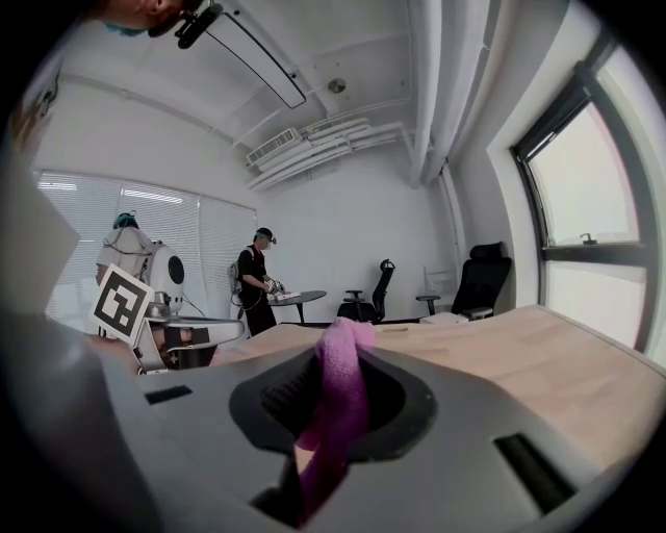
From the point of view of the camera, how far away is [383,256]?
6.951 feet

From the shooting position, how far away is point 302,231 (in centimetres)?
254.3

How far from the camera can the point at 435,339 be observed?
45.7cm

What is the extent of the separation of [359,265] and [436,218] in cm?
124.1

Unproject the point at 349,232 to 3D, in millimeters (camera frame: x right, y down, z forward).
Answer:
(171, -513, 2278)

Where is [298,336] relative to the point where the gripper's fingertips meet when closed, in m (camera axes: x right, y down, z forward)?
(-0.178, 0.272, 0.588)

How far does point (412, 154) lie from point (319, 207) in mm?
1521

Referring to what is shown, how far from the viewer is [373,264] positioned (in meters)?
2.17

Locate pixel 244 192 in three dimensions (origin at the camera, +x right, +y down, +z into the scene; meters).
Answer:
(-1.625, -1.315, 2.358)

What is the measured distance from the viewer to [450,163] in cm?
137.1

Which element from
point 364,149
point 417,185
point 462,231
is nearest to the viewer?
point 462,231

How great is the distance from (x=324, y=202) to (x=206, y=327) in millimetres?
2512

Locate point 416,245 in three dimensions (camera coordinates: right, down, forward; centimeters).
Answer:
(105.0, -29.8, 195.3)

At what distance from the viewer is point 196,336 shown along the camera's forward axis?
5.42 inches

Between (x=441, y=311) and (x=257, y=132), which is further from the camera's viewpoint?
(x=257, y=132)

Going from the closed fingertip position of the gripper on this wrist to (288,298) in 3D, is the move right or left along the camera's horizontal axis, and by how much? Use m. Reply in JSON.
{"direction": "left", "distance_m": 0.605}

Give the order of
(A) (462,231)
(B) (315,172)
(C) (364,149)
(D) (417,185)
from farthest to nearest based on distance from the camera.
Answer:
(B) (315,172), (C) (364,149), (D) (417,185), (A) (462,231)

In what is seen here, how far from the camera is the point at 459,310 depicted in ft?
3.80

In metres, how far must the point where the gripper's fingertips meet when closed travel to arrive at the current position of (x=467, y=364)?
0.43

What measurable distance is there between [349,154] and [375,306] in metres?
2.35

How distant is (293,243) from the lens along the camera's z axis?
8.547 ft

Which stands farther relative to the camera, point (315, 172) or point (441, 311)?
point (315, 172)

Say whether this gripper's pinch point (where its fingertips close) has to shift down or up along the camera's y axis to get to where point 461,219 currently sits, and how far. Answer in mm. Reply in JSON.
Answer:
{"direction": "up", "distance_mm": 567}

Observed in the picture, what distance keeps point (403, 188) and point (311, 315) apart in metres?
2.39

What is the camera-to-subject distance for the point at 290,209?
261.7 centimetres

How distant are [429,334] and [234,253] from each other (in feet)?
8.56
